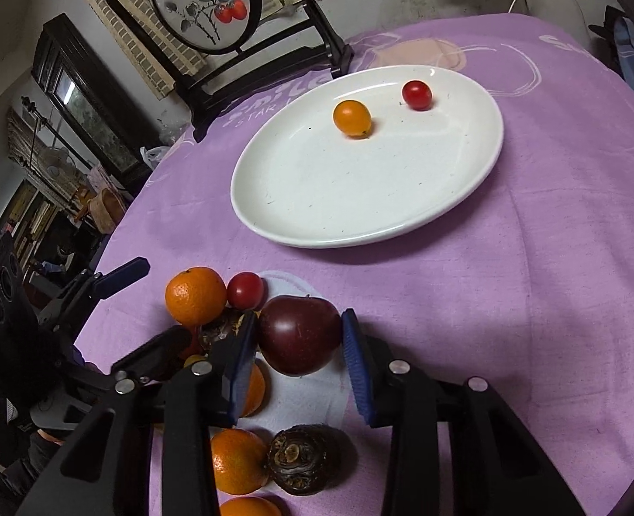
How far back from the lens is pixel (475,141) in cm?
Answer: Roughly 16.8 centimetres.
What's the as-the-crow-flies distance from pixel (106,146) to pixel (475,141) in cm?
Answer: Roughly 194.6 centimetres.
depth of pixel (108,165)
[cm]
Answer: Roughly 139.4 centimetres.
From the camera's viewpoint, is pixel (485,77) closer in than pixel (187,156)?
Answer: Yes.
